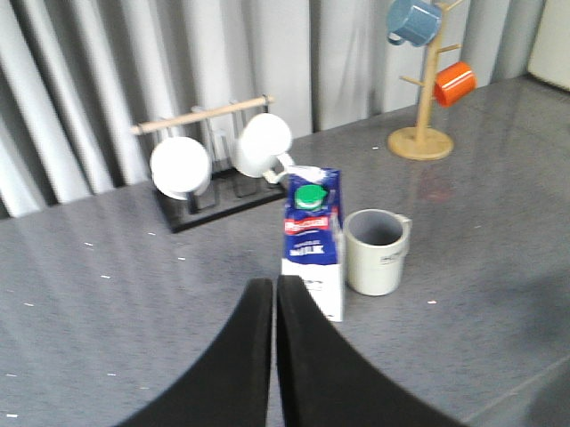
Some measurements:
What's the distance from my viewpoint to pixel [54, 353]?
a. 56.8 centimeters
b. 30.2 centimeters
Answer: a
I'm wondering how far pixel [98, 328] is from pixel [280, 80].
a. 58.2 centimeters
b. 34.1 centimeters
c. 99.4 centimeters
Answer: a
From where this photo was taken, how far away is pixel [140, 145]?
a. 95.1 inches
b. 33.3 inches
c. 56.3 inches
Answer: b
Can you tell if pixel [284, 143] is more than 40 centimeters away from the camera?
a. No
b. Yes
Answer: b
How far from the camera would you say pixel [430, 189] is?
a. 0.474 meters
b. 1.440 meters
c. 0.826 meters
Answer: c
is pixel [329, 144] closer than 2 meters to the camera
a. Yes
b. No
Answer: a
